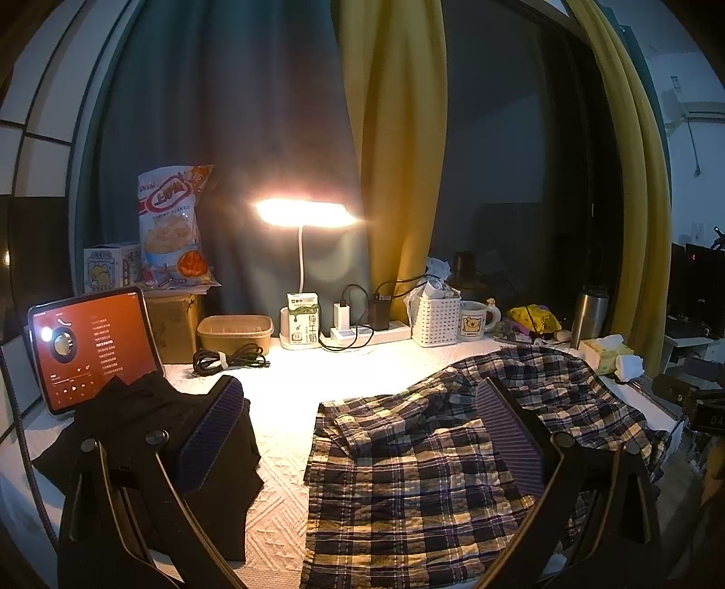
measured depth of point (386, 253) (cm):
66
camera depth of point (322, 475) (cm):
24
camera-to-point (422, 513) distance (cm):
21
point (320, 142) distance from viewpoint (cm):
50
depth to point (470, 126) (cm):
76
point (259, 149) depth estimate (cm):
50
lens-to-point (255, 150) distance (cm):
50
d(point (386, 253), point (320, 142)) (cm):
30
